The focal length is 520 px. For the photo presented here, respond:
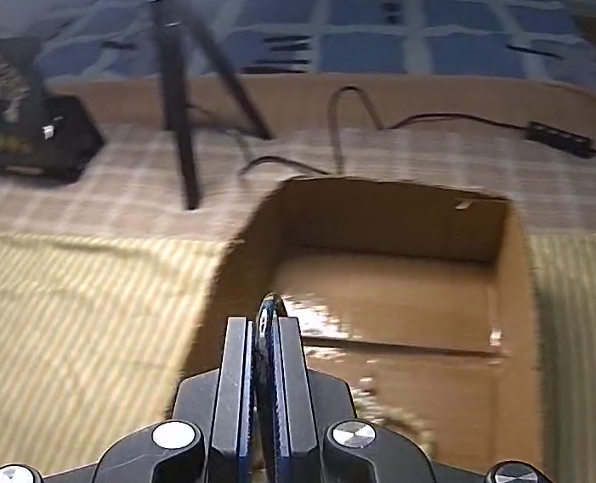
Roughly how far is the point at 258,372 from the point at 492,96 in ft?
1.643

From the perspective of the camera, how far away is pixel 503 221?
32.9cm

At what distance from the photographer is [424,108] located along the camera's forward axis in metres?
0.514

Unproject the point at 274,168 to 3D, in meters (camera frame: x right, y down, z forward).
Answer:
(-0.021, -0.066, 0.467)

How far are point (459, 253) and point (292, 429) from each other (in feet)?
0.980

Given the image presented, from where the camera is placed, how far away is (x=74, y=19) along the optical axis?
2.822 ft

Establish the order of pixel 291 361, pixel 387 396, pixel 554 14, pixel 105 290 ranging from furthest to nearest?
pixel 554 14
pixel 105 290
pixel 387 396
pixel 291 361

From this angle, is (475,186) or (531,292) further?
(475,186)

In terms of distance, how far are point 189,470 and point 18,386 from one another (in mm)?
309

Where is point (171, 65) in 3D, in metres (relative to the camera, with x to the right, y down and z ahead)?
(-0.102, -0.142, 0.399)

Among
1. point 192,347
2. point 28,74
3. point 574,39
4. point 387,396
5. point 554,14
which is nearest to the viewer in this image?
point 192,347

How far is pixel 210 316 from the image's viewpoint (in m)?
0.286

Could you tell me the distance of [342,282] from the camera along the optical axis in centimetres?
36.0

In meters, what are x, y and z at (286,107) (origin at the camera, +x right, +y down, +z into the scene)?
(-0.011, -0.140, 0.536)

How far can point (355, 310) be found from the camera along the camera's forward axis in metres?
0.343

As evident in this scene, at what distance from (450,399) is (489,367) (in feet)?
0.111

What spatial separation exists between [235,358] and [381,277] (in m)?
0.266

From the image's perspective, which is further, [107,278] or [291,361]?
[107,278]

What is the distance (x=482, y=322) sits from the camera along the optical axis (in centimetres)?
32.5

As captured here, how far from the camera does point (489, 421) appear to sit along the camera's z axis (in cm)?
28.0

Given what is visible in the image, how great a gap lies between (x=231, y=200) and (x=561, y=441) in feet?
1.038

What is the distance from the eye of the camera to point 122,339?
346mm

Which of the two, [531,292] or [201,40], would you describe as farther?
[201,40]
